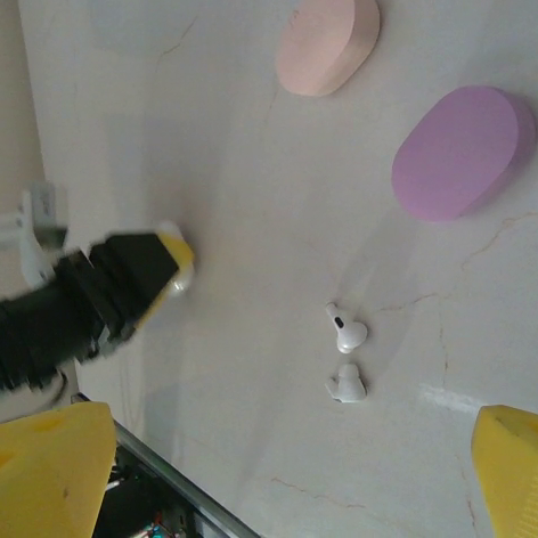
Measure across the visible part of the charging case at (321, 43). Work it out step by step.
Physical span ≈ 4.9 cm
Opposite edges: (280, 43), (374, 43)
Span in pixels = 374 - 280 = 94 px
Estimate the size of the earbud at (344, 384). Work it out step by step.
Physical span ≈ 2.0 cm
Opposite edges: (339, 369), (351, 402)
Span in pixels = sqrt((351 - 339)^2 + (402 - 369)^2) = 35 px
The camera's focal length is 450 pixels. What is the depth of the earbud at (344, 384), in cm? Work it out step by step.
Distance = focal length * physical span / span in pixels = 450 * 2.0 / 35 = 25.7 cm
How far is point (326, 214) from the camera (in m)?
0.264
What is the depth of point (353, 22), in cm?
20.1
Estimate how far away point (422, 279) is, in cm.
22.2
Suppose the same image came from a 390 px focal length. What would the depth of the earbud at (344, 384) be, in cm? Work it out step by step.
Distance = focal length * physical span / span in pixels = 390 * 2.0 / 35 = 22.3 cm
